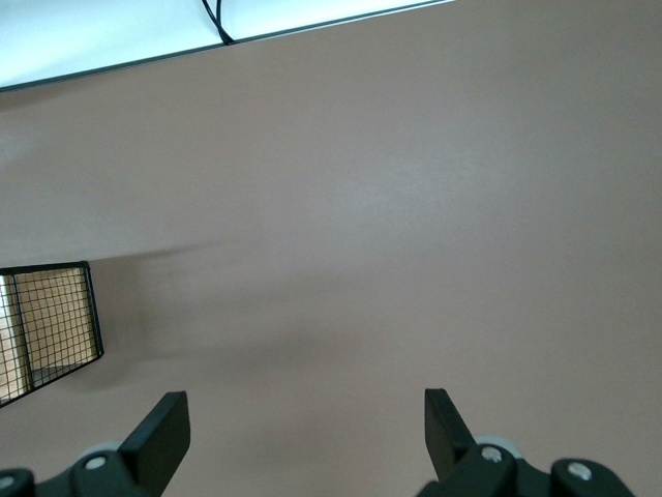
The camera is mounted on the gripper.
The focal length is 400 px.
[request] Compute the depth of the surface at <615, 419> in camera coordinates.
[reply] It's 0.620 metres away.
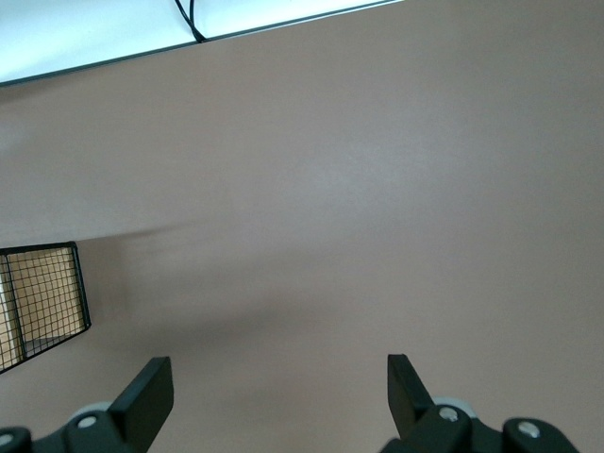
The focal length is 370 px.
[request] Compute the depth of the surface at <277, 436> in camera coordinates.
[reply] It's 0.645 metres away.
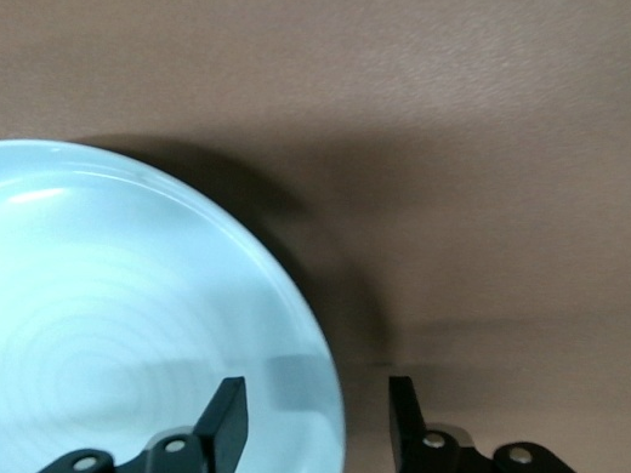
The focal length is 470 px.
[request] Compute the depth of the surface at <617, 389> in camera coordinates.
[reply] It's 0.151 metres away.
